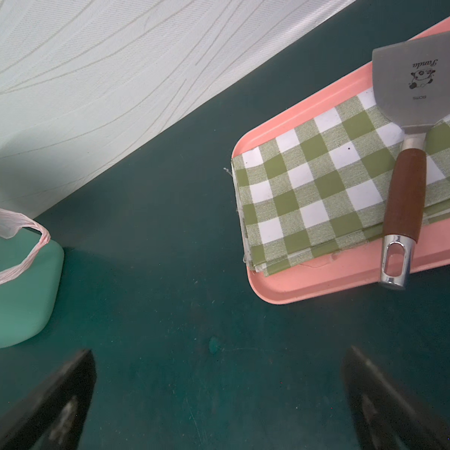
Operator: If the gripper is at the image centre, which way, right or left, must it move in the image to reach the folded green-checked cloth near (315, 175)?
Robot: Right.
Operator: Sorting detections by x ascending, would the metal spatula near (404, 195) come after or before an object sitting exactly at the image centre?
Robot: After.
